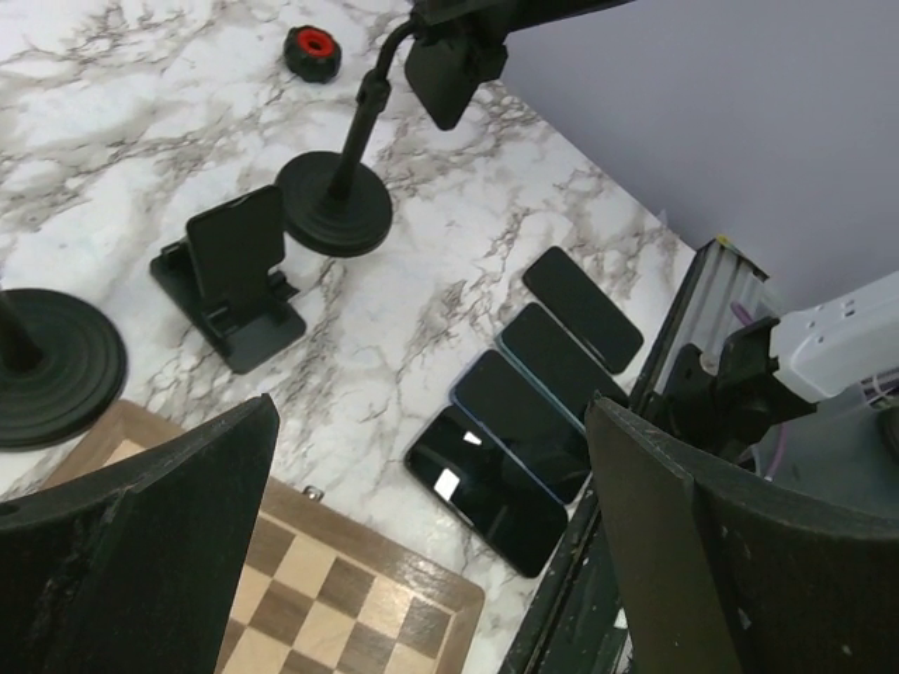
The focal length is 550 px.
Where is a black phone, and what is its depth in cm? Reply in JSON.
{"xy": [516, 414], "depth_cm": 49.5}
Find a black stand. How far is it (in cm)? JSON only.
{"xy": [214, 274], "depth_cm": 36.3}
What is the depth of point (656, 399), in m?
0.578
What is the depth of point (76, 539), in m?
0.071
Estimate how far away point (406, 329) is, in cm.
49.7
